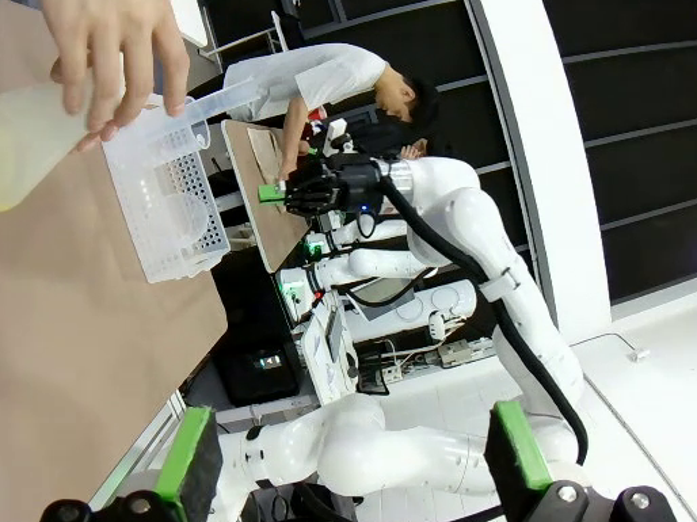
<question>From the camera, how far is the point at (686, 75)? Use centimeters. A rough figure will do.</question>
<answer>415</answer>
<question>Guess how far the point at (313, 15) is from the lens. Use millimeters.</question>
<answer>4697</answer>
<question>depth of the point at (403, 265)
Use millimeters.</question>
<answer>1903</answer>
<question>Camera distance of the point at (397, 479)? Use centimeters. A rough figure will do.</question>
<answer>72</answer>
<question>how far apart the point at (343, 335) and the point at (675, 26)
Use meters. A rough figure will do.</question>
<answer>4.83</answer>
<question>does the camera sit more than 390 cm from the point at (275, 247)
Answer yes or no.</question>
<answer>no</answer>
